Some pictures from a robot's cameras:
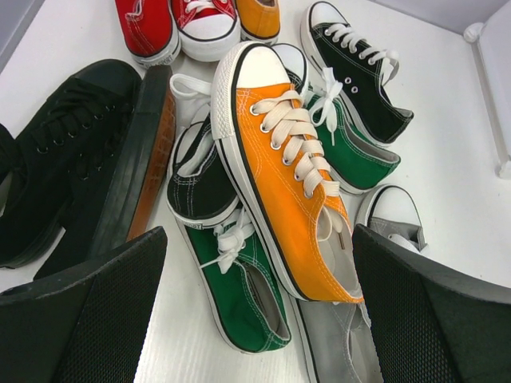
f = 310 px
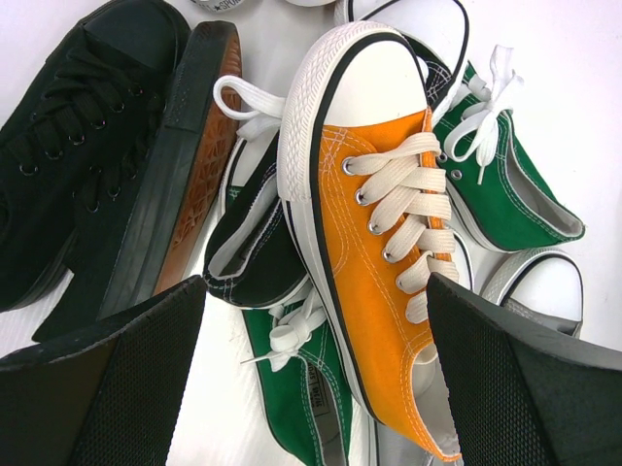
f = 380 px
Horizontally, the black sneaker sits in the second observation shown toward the left.
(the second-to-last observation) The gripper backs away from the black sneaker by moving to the right.
